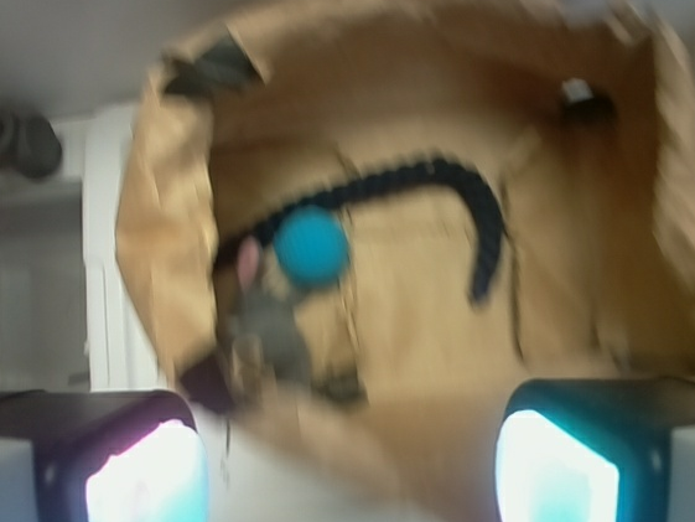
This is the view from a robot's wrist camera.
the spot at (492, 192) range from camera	260 mm.
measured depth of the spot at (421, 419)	226 mm.
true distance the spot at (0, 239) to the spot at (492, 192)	356 mm.
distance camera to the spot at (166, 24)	221 mm.
